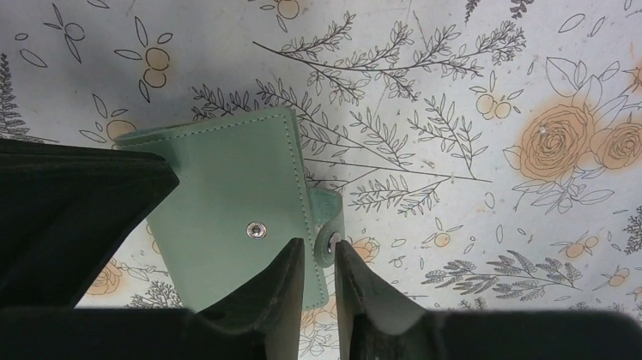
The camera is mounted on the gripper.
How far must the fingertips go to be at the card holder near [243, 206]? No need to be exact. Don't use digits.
Forty-one millimetres.

